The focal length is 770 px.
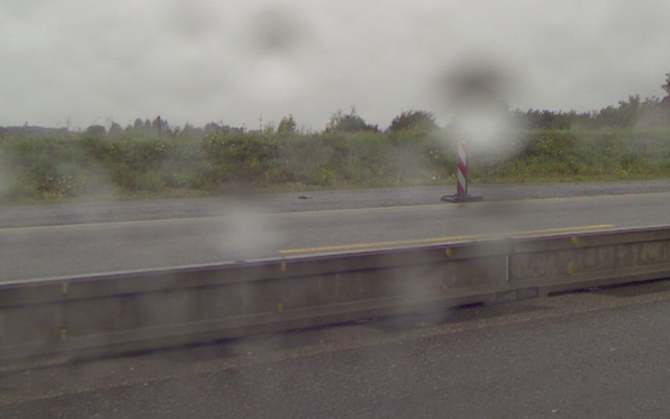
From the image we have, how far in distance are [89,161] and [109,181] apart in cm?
120

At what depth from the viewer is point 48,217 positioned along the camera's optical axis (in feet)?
38.2

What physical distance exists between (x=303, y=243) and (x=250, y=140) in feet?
46.5

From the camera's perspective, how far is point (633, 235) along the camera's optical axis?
7.64 m

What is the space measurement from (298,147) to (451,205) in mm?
8613

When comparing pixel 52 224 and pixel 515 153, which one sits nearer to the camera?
pixel 52 224

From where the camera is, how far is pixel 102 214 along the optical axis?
1211 centimetres

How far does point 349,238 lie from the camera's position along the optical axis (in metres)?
9.69

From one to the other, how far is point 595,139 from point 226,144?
1570 centimetres

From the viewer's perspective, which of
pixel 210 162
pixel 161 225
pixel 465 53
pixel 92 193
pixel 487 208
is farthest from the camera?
pixel 210 162

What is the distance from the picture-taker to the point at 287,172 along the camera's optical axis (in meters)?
22.5

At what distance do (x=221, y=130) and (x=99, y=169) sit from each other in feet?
15.0

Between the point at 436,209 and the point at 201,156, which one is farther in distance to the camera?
the point at 201,156

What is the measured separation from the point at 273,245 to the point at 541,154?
2093 cm

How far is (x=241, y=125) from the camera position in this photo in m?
24.3

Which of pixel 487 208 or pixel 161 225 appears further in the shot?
pixel 487 208

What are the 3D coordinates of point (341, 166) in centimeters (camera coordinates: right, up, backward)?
(16, 127, -2342)

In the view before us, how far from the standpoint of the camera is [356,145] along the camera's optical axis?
2479cm

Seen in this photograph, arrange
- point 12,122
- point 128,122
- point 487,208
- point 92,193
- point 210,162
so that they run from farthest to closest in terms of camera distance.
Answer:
point 128,122, point 12,122, point 210,162, point 92,193, point 487,208

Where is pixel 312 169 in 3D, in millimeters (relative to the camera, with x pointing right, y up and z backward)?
(-657, 1091, -21897)

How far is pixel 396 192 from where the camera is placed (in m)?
16.0

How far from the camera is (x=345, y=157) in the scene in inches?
943

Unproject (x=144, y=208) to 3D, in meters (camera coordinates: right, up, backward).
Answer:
(-3.19, 0.03, -12.86)
